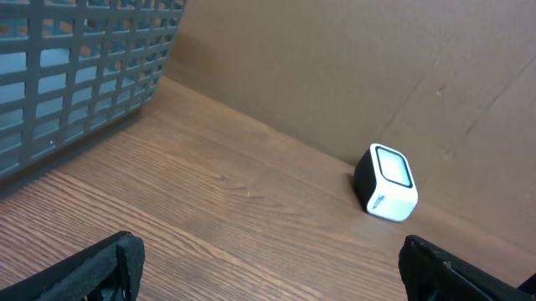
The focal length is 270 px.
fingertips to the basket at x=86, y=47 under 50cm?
Yes.
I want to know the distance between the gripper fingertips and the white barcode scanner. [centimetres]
Around 42.2cm.
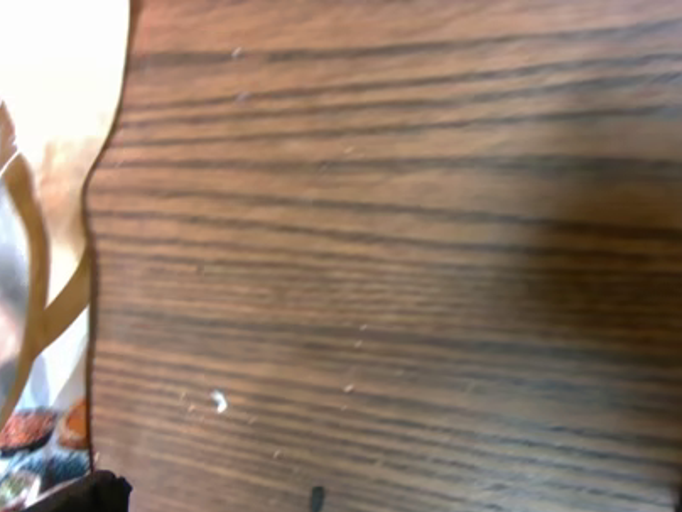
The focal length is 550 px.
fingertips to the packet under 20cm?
Yes.
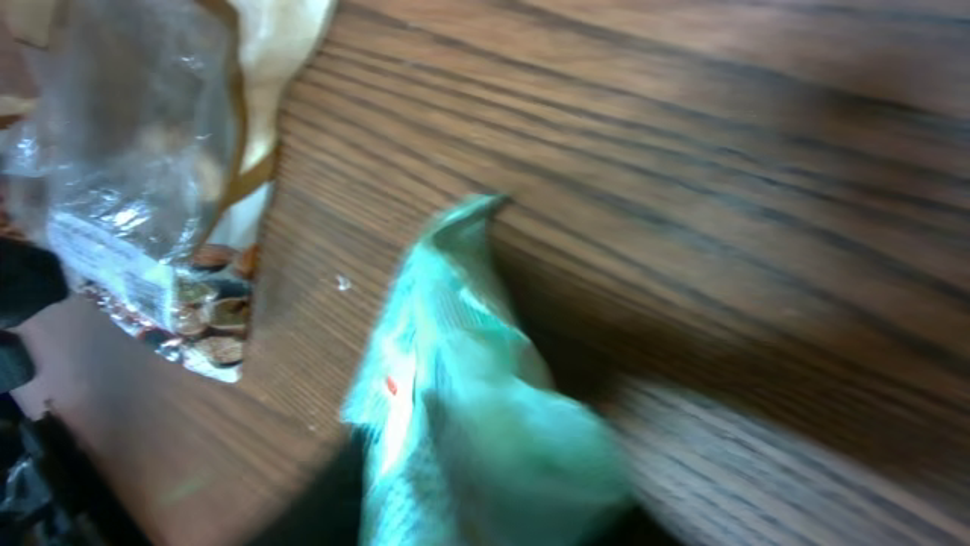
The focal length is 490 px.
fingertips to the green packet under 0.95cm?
No.
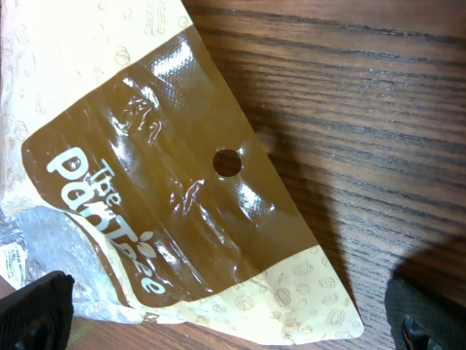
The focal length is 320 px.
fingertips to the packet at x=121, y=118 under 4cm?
No.
